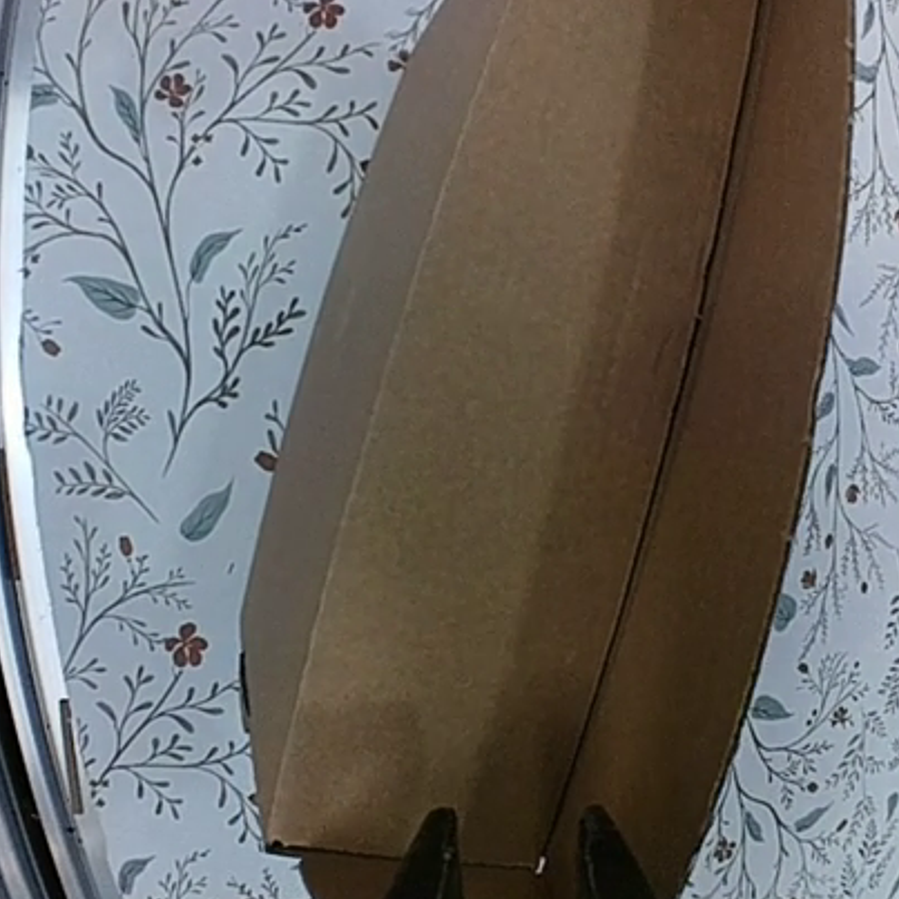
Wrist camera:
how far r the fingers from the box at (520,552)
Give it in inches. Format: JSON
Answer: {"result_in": 2.4}
